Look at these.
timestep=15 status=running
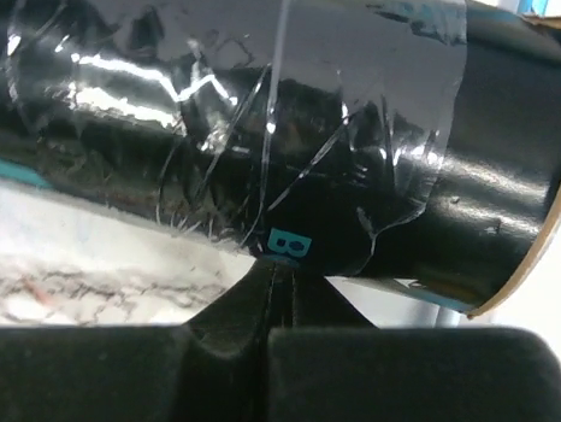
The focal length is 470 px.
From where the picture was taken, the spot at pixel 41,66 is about 8.1 centimeters away.
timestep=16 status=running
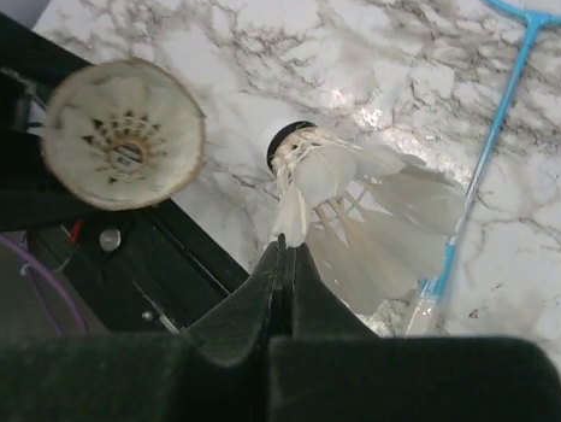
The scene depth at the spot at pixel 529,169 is 38.2 centimeters.
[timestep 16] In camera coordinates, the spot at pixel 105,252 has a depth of 56.6 centimeters.
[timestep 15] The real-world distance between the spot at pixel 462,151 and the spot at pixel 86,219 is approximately 12.8 centimeters.
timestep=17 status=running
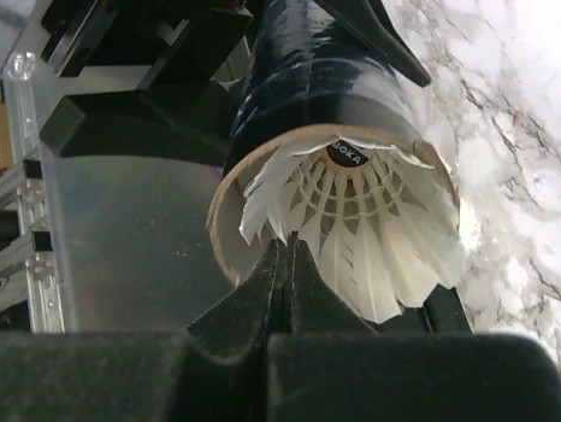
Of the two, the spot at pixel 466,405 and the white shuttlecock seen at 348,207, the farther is the white shuttlecock seen at 348,207.
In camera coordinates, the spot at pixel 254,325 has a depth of 8.3 centimeters.
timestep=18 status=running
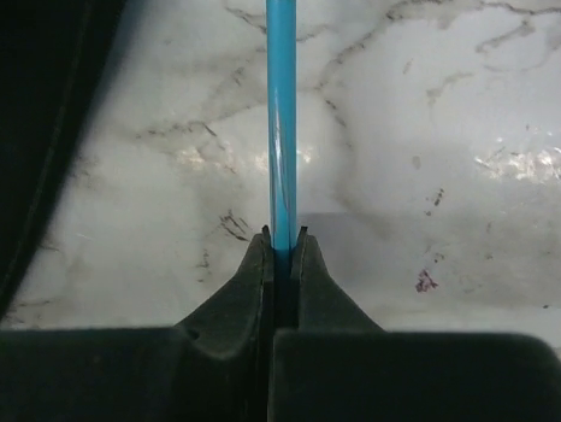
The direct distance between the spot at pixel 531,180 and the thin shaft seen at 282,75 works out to 8.4 centimeters.
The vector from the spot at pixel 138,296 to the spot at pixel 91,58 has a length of 9.3 centimeters.
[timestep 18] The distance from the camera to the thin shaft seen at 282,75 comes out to 11.1 centimeters.
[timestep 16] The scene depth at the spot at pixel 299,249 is 13.3 centimeters.
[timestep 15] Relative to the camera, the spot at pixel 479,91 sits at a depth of 8.0 centimeters.
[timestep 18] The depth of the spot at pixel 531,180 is 13.9 centimeters.
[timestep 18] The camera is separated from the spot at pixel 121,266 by 19.2 centimeters.
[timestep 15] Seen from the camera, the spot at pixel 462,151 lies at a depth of 8.1 centimeters.
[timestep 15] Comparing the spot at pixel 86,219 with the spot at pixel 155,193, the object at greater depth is the spot at pixel 86,219.
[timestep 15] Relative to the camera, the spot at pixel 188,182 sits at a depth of 8.8 centimeters.
